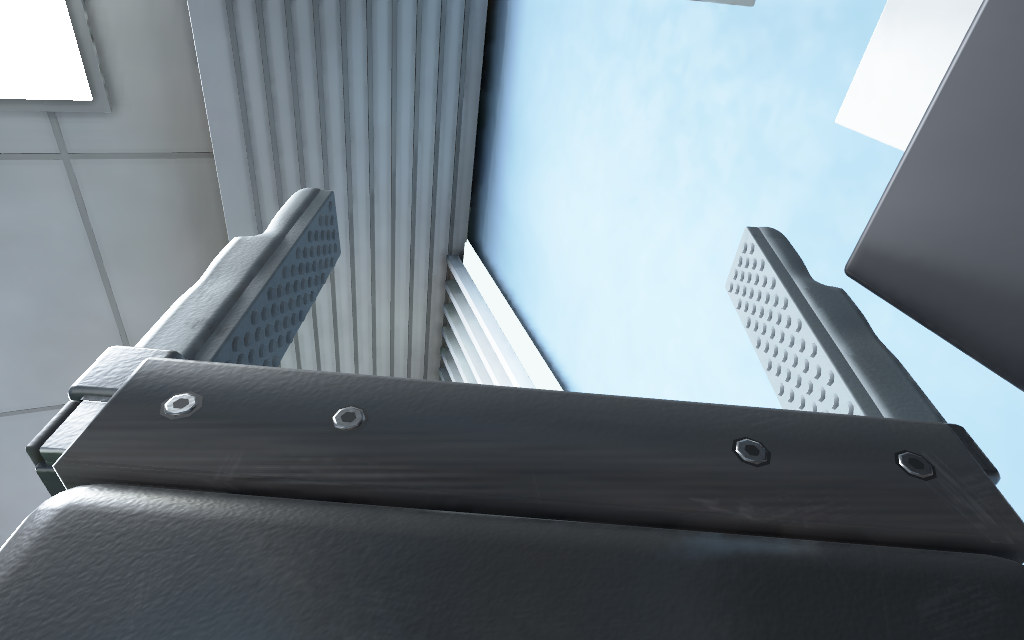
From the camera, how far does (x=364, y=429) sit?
2.78 inches

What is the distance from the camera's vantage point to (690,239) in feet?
2.65

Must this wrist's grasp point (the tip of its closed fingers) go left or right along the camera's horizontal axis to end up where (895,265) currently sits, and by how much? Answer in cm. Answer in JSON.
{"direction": "right", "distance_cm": 7.6}

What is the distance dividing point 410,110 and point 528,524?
1490 mm

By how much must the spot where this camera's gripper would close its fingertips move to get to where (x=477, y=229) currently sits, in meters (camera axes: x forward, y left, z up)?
(1.503, 0.106, 0.238)

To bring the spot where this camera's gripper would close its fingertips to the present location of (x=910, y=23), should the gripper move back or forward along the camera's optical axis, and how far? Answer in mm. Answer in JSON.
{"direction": "forward", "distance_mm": 225}

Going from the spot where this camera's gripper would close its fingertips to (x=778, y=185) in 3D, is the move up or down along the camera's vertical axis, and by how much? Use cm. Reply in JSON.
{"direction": "up", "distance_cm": 13.0}

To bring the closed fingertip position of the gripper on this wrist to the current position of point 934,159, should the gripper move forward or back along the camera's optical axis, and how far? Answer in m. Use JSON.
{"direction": "back", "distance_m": 0.047}

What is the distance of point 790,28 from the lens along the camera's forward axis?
0.62 m

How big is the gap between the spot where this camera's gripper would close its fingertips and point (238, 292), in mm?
80

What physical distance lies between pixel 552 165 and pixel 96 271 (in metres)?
1.33

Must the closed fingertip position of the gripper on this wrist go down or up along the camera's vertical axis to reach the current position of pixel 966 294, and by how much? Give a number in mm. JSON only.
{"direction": "down", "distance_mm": 18}

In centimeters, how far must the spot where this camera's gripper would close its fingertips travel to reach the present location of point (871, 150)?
53.2

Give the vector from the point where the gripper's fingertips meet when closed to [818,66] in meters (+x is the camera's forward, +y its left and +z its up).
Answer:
(0.432, -0.308, 0.238)

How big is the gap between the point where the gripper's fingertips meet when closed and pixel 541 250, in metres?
1.12

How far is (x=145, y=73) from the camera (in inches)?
54.79

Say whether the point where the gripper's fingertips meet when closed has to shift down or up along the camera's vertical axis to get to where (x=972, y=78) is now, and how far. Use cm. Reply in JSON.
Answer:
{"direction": "up", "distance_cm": 2.2}

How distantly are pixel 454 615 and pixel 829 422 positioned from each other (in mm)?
56

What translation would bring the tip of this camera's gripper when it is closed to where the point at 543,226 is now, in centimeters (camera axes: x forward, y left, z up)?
(108.7, -6.1, 17.9)

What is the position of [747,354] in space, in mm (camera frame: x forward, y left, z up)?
(731, -298, -44)
